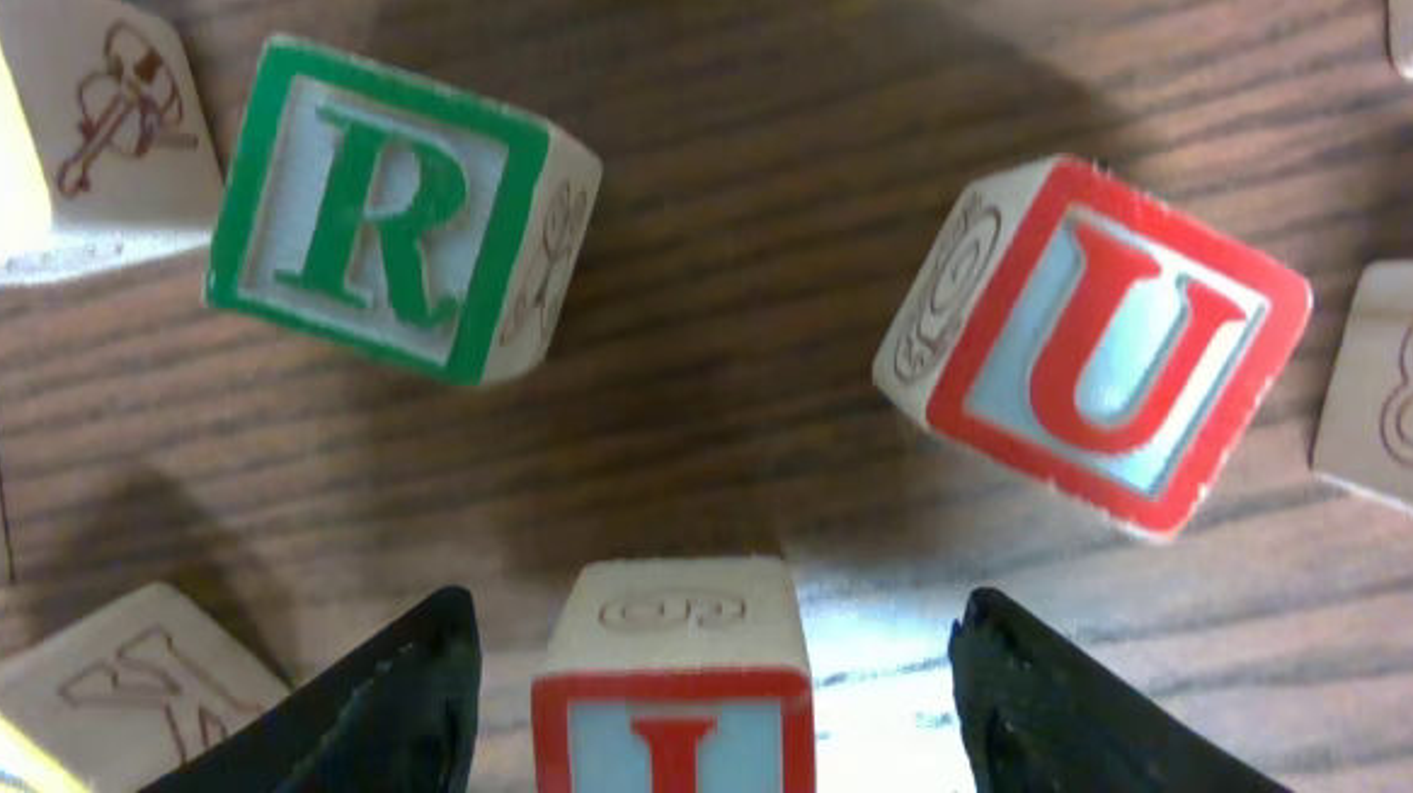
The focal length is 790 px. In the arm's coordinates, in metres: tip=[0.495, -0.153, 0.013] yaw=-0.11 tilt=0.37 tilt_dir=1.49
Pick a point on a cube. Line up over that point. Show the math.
Cube: pixel (672, 685)
Going straight down, the gripper lands at: (700, 635)
Error right in the picture ≈ -0.003 m
Error up in the picture ≈ 0.003 m
Picture right, in the arm's axes = (cos(yaw), sin(yaw)) = (cos(-0.11), sin(-0.11)) = (0.994, -0.110)
Picture up, in the arm's axes = (-sin(yaw), cos(yaw)) = (0.110, 0.994)
Move = error right × picture right + error up × picture up = -0.003 × (0.994, -0.110) + 0.003 × (0.110, 0.994) = (-0.003, 0.003) m
New position = tip + move = (0.495, -0.153) + (-0.003, 0.003) = (0.492, -0.150) m
Length of the move = √((-0.003)² + 0.003²) = 0.004 m
Lined up already (within 0.02 m)? 0.004 < 0.02, so yes
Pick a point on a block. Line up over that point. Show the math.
Block: pixel (1099, 328)
Going straight down, the gripper lands at: (700, 635)
Error right in the picture ≈ 0.039 m
Error up in the picture ≈ 0.038 m
Picture right, in the arm's axes = (cos(yaw), sin(yaw)) = (cos(-0.11), sin(-0.11)) = (0.994, -0.110)
Picture up, in the arm's axes = (-sin(yaw), cos(yaw)) = (0.110, 0.994)
Move = error right × picture right + error up × picture up = 0.039 × (0.994, -0.110) + 0.038 × (0.110, 0.994) = (0.043, 0.033) m
New position = tip + move = (0.495, -0.153) + (0.043, 0.033) = (0.538, -0.120) m
Length of the move = √(0.043² + 0.033²) = 0.054 m
Lined up already (within 0.02 m)? 0.054 ≥ 0.02, so no
